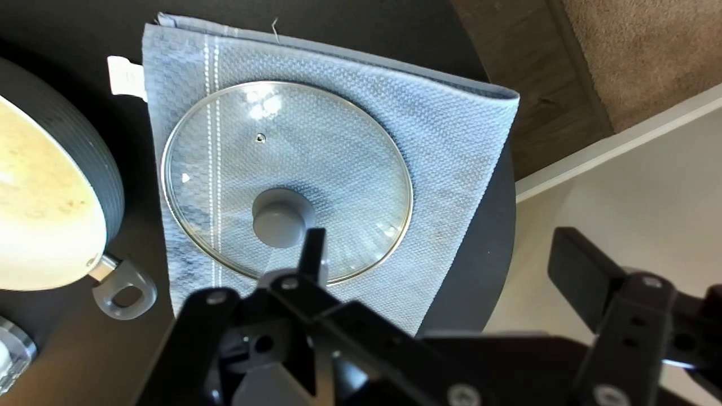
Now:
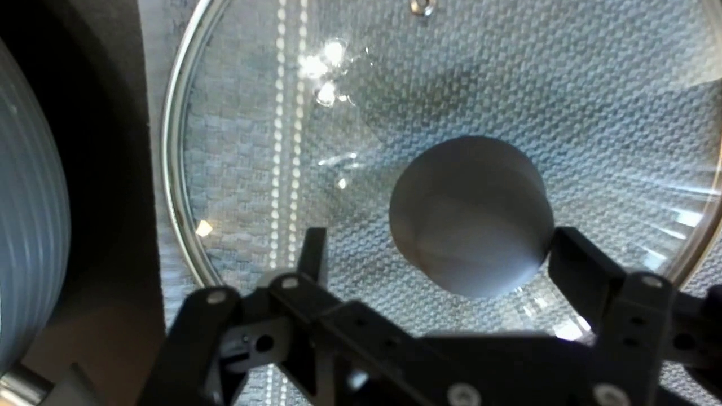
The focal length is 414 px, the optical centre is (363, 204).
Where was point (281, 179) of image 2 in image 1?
[213, 187]
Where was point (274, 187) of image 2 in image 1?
[210, 190]
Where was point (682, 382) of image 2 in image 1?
[407, 289]
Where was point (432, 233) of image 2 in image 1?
[258, 225]
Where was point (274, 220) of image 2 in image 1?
[211, 202]
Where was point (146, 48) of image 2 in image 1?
[154, 134]
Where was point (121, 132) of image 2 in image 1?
[144, 161]
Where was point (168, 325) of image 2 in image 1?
[166, 239]
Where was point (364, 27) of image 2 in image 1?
[244, 136]
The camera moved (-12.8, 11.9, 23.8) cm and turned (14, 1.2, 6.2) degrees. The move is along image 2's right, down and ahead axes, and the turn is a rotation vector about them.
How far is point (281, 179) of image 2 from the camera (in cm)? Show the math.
Same point in image 1: (213, 187)
Lens distortion: small
Corrected for the turn = (213, 187) rotated by (-14, -1.2, -6.2) degrees = (204, 307)
Parallax in y = 307 - 179 = 128 px
Pixels from centre = 307 - 204 = 103 px
Depth = (focal length * move down - pixels from centre * move ahead) / parallax = (414 * 11.9 - 103 * 23.8) / 128 = (4926.6 - 2451.4) / 128 = 2475.2 / 128 = 19.3 cm
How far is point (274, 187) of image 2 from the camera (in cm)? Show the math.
Same point in image 1: (210, 190)
Lens distortion: small
Corrected for the turn = (210, 190) rotated by (-14, -1.2, -6.2) degrees = (201, 311)
Parallax in y = 311 - 187 = 124 px
Pixels from centre = 311 - 204 = 107 px
Depth = (focal length * move down - pixels from centre * move ahead) / parallax = (414 * 11.9 - 107 * 23.8) / 124 = (4926.6 - 2546.6) / 124 = 2380 / 124 = 19.2 cm
